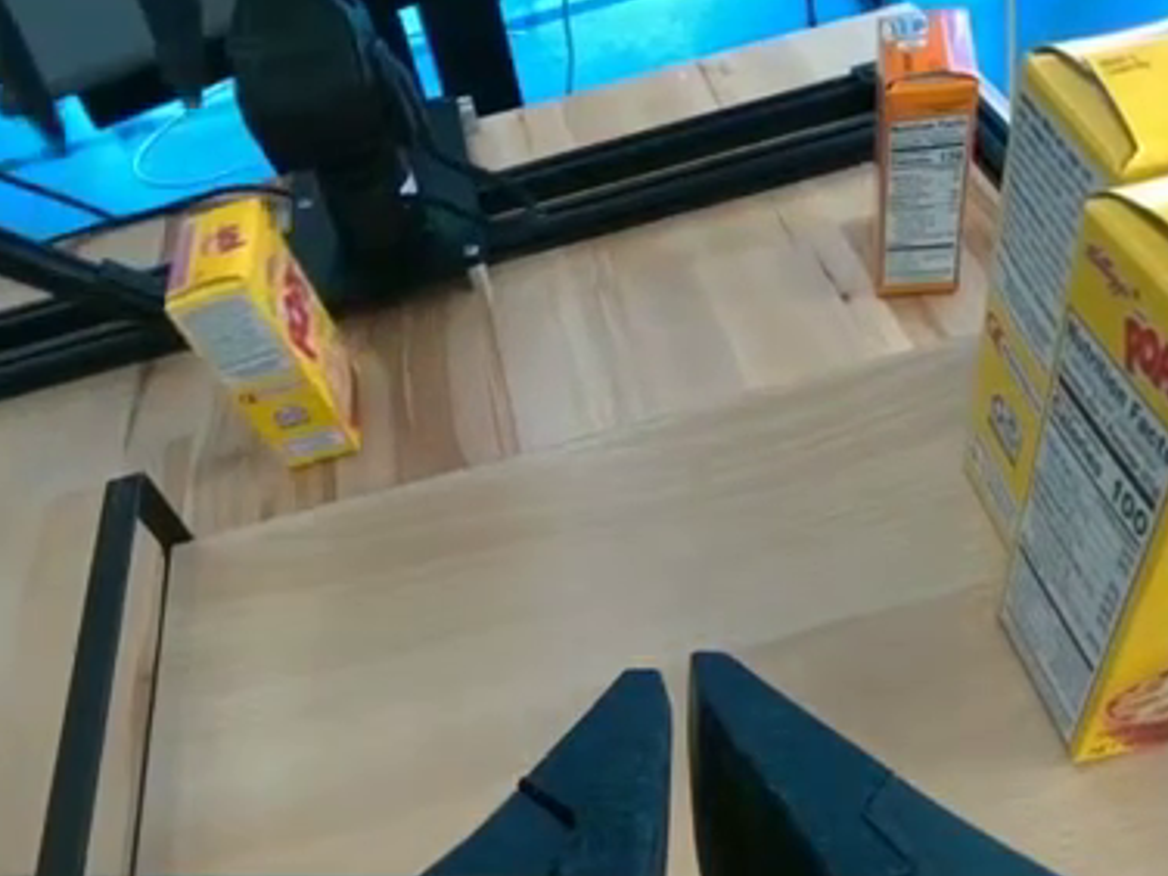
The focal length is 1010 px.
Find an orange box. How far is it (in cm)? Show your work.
Position in the image: (930, 94)
Opposite edges: (876, 150), (969, 151)
Span in pixels = √((969 − 876)² + (151 − 150)²) = 93 px
Real span ≈ 4.4 cm
Distance from the camera = focal length × real span ÷ span in pixels = 1010 × 4.4 ÷ 93 = 47.8 cm
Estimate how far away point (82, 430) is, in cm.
61.2
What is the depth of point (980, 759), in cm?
23.2
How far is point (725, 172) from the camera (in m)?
0.636
